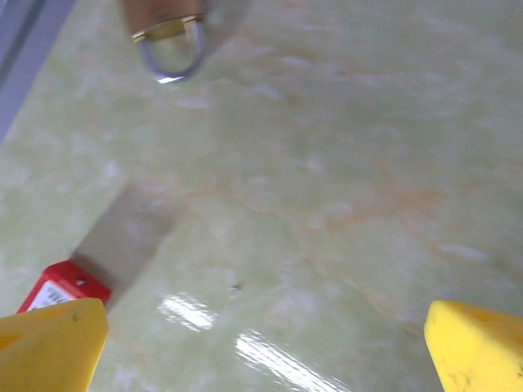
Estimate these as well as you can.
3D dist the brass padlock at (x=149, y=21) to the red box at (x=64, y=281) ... 165 mm
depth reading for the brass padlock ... 189 mm
